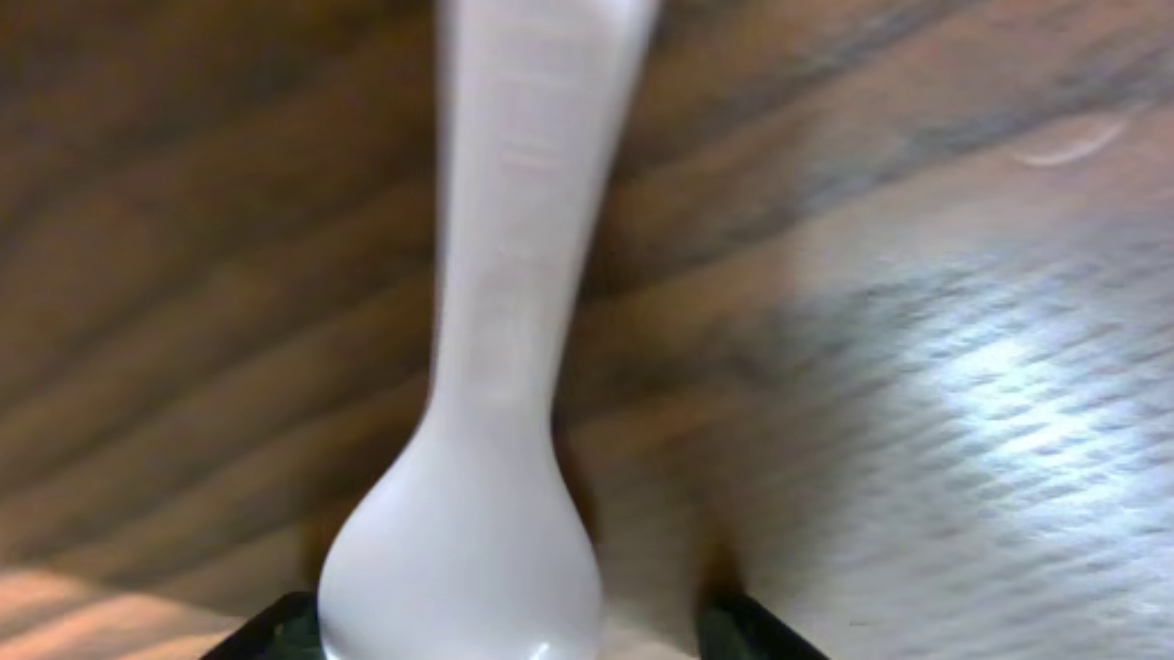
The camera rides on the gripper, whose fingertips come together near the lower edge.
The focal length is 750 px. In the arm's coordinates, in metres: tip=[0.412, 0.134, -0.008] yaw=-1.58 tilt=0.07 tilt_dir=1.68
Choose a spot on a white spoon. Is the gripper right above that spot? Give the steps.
White spoon: at (460, 583)
Going straight down, the gripper lands at: (501, 632)
Error right in the picture: about -0.004 m
Error up in the picture: about 0.013 m
Picture right, in the arm's axes = (cos(yaw), sin(yaw)) = (cos(-1.58), sin(-1.58)) = (-0.009, -1.000)
Picture up, in the arm's axes = (-sin(yaw), cos(yaw)) = (1.000, -0.009)
Move = error right * picture right + error up * picture up = -0.004 * (-0.009, -1.000) + 0.013 * (1.000, -0.009) = (0.013, 0.004) m
Target = tip + move = (0.412, 0.134) + (0.013, 0.004) = (0.425, 0.138) m
Distance to move = sqrt(0.013^2 + 0.004^2) = 0.014 m
Lined up (within 0.02 m)? 0.014 < 0.02, so yes
